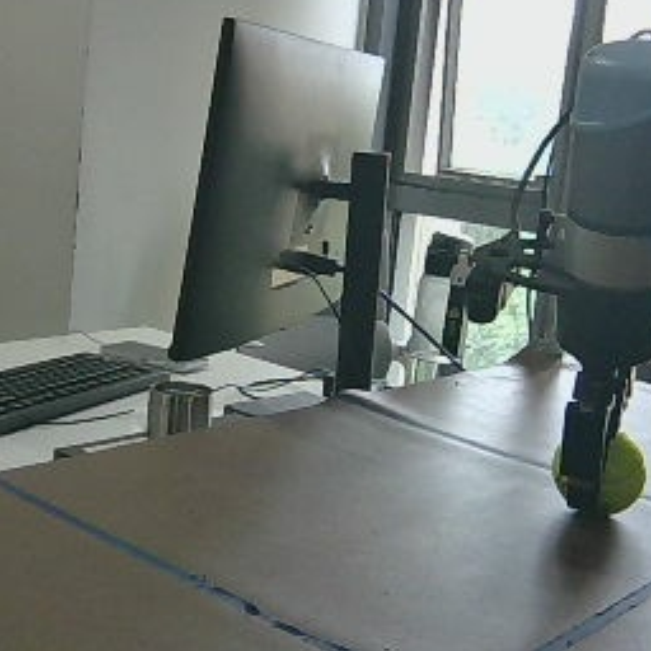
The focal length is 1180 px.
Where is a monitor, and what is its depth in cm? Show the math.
Pixel: (293, 105)
Endpoints: (258, 337), (307, 38)
Apparent size = √((307 − 258)² + (337 − 38)²) = 303 px
True size ≈ 31.3 cm
Depth = focal length × true size ÷ apparent size = 1180 × 31.3 ÷ 303 = 121.9 cm
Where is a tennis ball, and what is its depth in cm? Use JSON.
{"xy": [626, 466], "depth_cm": 85.7}
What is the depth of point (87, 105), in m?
2.443
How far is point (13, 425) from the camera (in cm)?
128.1
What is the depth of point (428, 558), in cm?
76.6
